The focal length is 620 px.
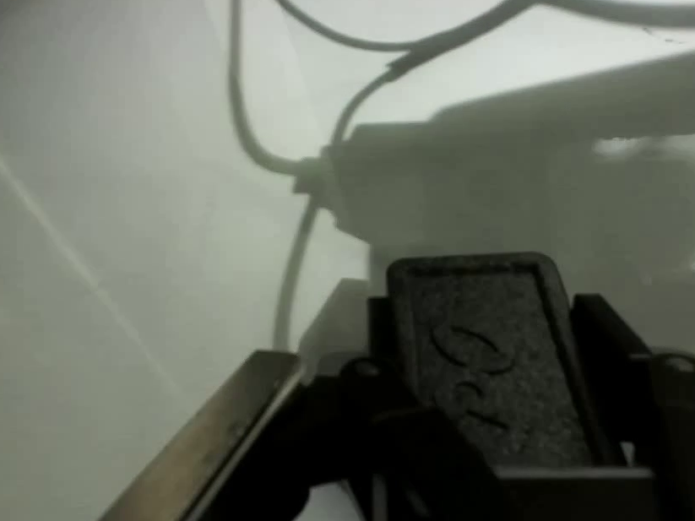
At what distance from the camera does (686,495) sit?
0.262ft

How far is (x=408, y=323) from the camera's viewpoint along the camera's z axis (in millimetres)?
152

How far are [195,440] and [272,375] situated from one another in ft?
0.069

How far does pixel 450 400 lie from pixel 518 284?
40 millimetres

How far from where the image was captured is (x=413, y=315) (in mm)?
156

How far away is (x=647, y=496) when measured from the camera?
0.090 meters

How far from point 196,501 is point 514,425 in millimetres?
73

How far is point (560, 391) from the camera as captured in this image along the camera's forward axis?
0.451 feet

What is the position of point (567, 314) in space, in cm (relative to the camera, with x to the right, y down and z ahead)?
(5.5, 1.4, 15.2)

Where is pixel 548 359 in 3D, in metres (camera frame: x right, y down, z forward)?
(0.047, 0.023, 0.144)

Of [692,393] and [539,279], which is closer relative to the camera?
[692,393]

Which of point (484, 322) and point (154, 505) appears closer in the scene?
point (154, 505)

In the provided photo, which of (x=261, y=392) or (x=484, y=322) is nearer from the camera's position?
(x=261, y=392)

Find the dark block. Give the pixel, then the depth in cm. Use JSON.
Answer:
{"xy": [496, 360], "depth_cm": 14.4}

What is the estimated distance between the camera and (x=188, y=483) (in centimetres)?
9.0

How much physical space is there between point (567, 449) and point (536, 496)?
0.143 ft

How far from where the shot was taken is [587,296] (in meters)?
0.158

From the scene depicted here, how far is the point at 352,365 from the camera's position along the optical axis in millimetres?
124
